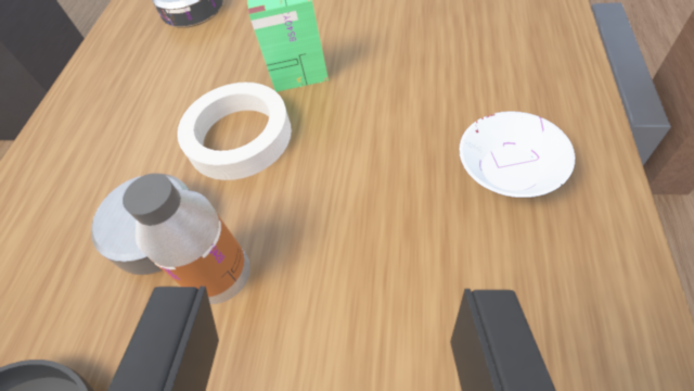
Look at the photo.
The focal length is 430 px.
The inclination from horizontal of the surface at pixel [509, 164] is 0 deg.
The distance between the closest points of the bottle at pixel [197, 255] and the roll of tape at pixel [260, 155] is 6.8 cm.
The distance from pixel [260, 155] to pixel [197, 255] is 13.8 cm.
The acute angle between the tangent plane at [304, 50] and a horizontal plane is 90 deg.
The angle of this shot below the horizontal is 55 deg.
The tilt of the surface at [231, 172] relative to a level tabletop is 90 deg.
